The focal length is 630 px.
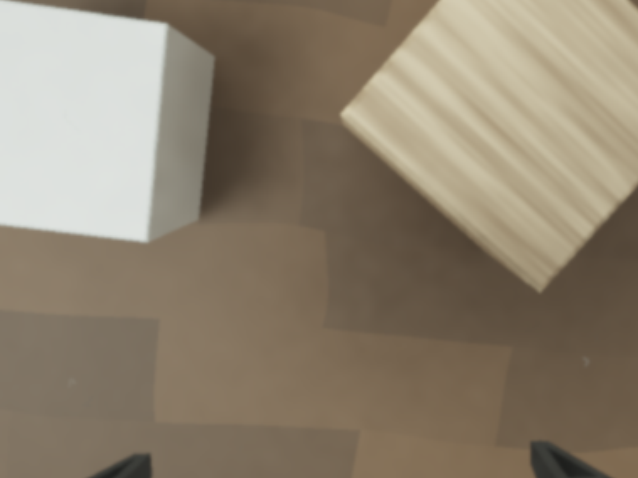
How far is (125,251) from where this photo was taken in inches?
7.24

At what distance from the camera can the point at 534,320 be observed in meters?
0.181

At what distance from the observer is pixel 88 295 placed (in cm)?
18.6

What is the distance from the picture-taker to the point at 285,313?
0.604 ft

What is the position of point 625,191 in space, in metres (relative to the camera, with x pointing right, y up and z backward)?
(0.062, 0.010, -0.121)

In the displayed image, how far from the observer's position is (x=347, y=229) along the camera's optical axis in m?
0.180

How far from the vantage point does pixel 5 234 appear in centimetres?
18.5

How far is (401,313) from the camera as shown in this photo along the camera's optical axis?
0.182 metres

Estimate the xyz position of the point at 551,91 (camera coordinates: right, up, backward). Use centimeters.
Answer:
(4.6, 2.9, -11.9)

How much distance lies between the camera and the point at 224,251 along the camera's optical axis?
0.598 ft

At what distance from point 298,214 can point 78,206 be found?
2.43 inches
